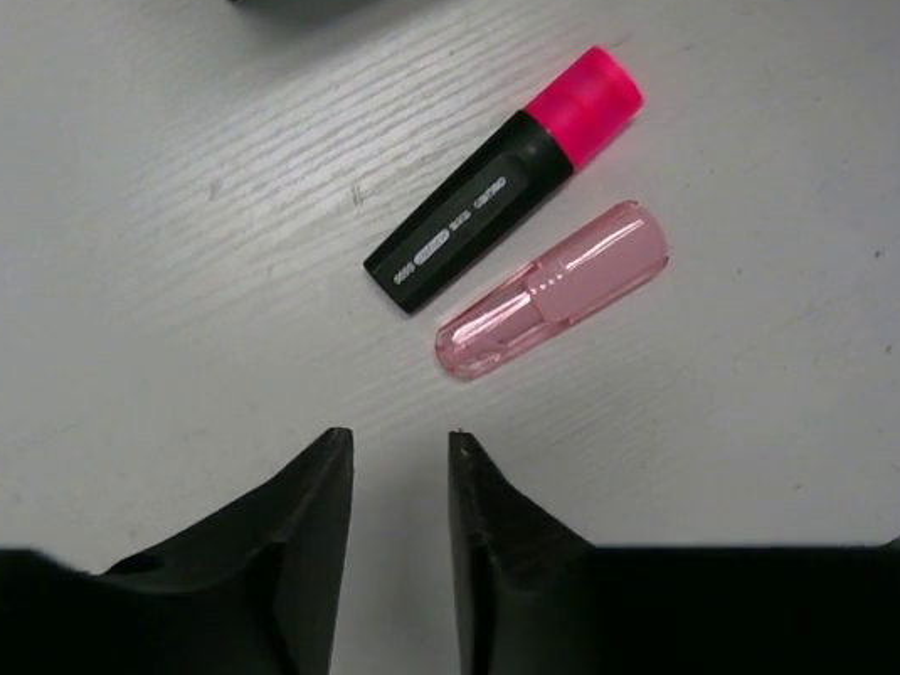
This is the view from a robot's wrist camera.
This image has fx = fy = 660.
[request] How wide is the black marker, so I know how far to open the claw (mm)? Use a full sentence.
[reply] To fit around the black marker, the fingers should spread 26 mm.
[request] Quick question, how long is the black marker (mm)? Use a full sentence.
[reply] The longest measurement of the black marker is around 105 mm.
[request] how far apart the black marker at (476, 239) and the pink stick at (552, 290)
In mm, please. Use a full sentence.
[reply] In the real scene, the black marker and the pink stick are separated by 30 mm, point to point.
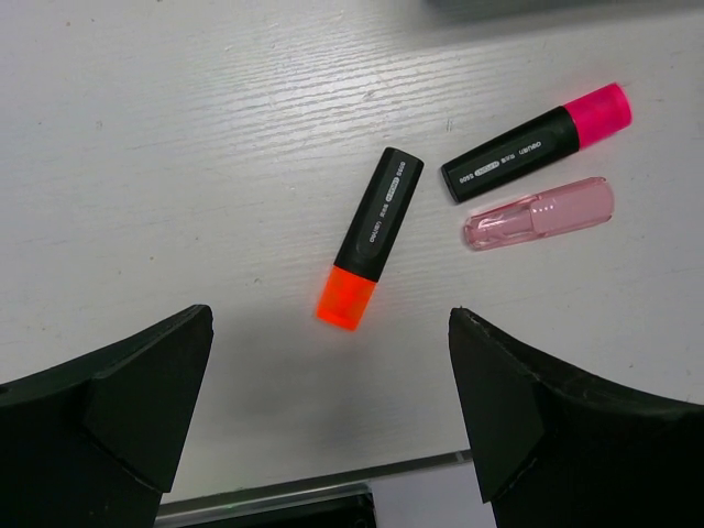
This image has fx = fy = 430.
[request] How wide is the pink translucent stick, so I know how far to open the claw (mm)? Use a full sentence.
[reply] To fit around the pink translucent stick, the fingers should spread 25 mm.
[request] Quick question, how long is the pink translucent stick (mm)? Use a full sentence.
[reply] The longest measurement of the pink translucent stick is around 87 mm.
[request] how far apart the pink translucent stick at (539, 215) and the orange-tipped pen at (369, 235)
In mm, please. Use a full sentence.
[reply] In the real scene, the pink translucent stick and the orange-tipped pen are separated by 98 mm, point to point.
